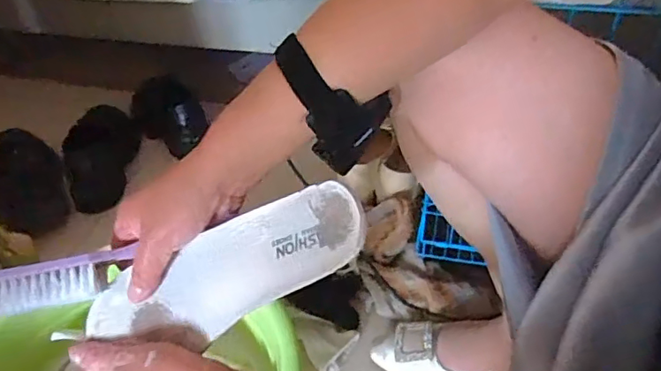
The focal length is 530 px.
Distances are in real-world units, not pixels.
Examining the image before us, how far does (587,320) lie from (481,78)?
181mm

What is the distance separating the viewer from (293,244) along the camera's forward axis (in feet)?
1.169

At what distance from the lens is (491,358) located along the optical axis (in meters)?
0.609

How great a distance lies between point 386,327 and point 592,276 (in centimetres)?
39.7

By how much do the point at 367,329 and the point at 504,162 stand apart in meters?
0.370

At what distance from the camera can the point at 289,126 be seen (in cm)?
36.9

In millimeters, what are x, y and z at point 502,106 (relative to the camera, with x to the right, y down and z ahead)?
(128, -59, 399)

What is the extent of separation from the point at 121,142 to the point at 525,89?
2.721ft

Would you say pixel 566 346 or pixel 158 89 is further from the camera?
pixel 158 89

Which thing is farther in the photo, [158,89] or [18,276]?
[158,89]

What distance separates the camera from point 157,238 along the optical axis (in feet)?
1.224

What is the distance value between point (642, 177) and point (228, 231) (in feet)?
0.961

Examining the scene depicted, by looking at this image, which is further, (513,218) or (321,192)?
(513,218)

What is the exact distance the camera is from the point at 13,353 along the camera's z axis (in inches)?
22.46

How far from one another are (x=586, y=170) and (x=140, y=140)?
0.865 meters

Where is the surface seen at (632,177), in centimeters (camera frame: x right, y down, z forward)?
(21.2, -0.5, 37.5)

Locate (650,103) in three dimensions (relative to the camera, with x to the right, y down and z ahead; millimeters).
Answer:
(240, -61, 401)

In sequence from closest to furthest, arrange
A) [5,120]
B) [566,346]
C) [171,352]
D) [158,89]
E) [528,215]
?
[566,346]
[171,352]
[528,215]
[158,89]
[5,120]

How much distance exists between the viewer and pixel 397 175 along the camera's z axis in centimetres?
80.4

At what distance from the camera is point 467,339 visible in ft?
2.055

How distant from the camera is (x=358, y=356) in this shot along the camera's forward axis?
0.679 meters

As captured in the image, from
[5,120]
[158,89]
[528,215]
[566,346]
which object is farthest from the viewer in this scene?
[5,120]

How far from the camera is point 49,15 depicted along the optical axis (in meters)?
1.125
